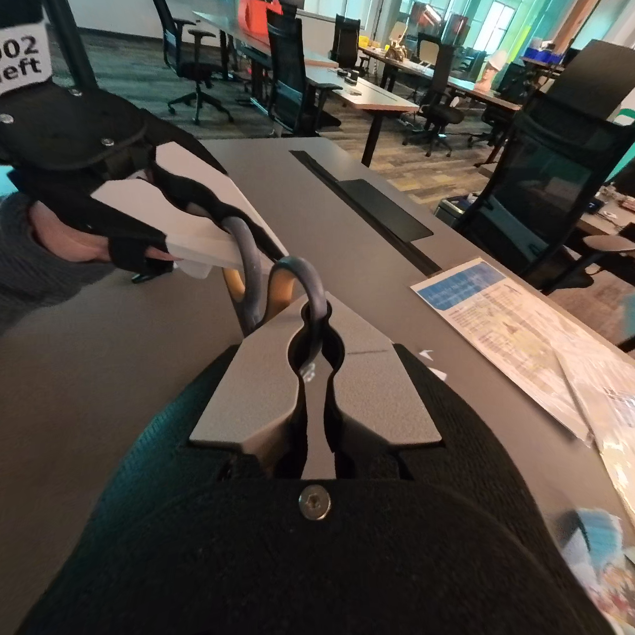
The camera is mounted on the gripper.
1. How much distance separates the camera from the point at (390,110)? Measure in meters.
Close to 2.24 m.
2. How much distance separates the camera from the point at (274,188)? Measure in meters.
Close to 0.58 m.
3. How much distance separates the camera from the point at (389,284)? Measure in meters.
Close to 0.44 m.
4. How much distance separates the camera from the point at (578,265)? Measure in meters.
Close to 1.04 m.
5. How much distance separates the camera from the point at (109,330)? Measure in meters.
Close to 0.30 m.
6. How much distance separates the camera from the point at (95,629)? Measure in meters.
Close to 0.04 m.
